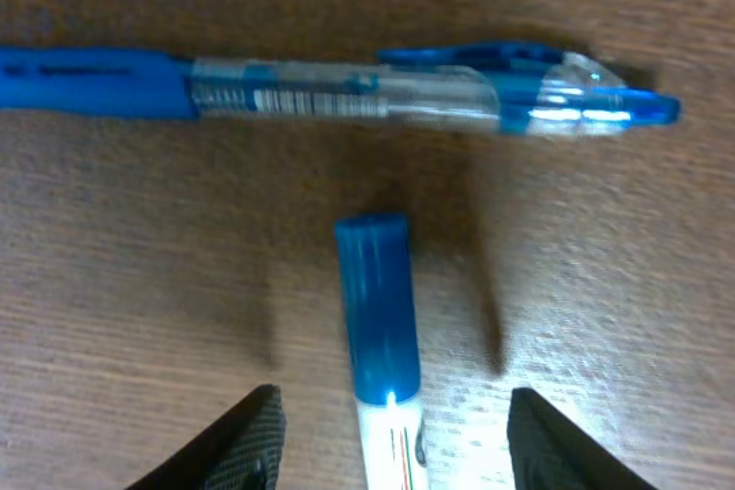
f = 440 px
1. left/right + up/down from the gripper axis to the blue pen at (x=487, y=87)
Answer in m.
right by 0.016m; up by 0.064m
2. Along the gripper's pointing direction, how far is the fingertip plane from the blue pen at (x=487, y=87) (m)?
0.011m
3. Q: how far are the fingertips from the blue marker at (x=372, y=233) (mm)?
39mm
